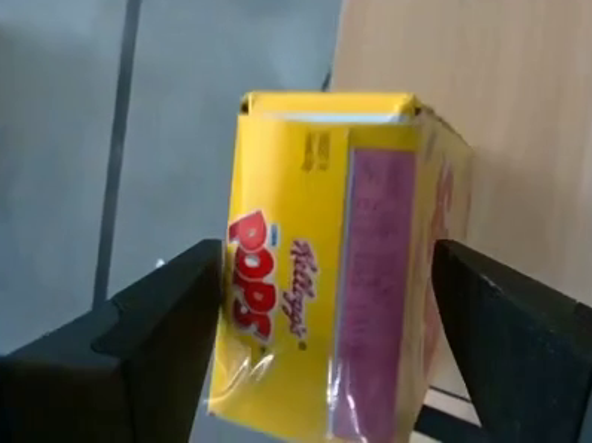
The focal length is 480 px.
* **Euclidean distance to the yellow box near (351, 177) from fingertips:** 3.0 centimetres.
